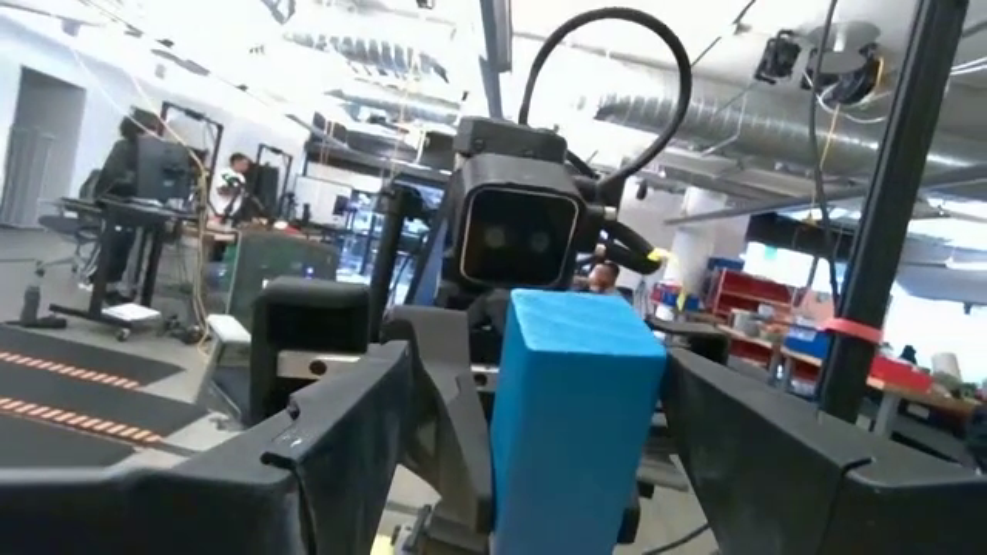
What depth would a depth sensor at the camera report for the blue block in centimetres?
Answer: 9.8
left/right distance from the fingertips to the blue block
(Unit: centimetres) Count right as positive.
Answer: 0.7
